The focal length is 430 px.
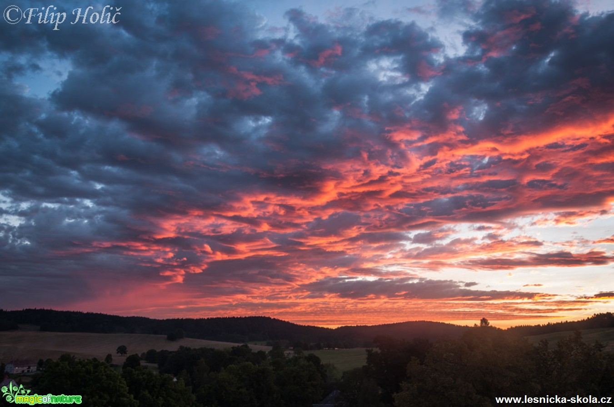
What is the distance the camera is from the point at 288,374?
260ft

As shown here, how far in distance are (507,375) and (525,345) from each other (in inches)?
241

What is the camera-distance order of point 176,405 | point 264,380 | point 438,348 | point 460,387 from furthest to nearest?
point 264,380, point 176,405, point 438,348, point 460,387

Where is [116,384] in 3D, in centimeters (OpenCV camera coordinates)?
(-1927, 1830, 4291)

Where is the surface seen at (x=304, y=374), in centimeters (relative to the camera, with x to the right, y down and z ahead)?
(-50, 3147, 7806)

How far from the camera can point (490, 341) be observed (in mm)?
42094

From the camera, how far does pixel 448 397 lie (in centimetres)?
3303

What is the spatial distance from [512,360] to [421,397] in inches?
313

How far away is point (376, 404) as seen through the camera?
208 ft

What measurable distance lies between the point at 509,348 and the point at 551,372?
3.47 metres

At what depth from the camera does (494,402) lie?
109 feet

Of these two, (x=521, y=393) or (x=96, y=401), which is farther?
(x=96, y=401)

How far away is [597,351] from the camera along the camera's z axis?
33406 millimetres

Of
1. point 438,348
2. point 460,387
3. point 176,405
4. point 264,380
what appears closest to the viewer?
point 460,387

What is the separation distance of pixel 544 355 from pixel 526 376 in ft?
10.7

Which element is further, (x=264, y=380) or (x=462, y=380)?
(x=264, y=380)

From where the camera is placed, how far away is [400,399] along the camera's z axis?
36312 mm

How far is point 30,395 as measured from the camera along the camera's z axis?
1540 inches

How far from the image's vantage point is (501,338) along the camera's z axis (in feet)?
142

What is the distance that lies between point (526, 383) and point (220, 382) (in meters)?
52.4

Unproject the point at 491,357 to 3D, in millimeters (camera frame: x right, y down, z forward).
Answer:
(14745, 12312, 33969)

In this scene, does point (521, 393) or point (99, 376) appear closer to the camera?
point (521, 393)

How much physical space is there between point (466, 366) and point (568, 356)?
7920mm
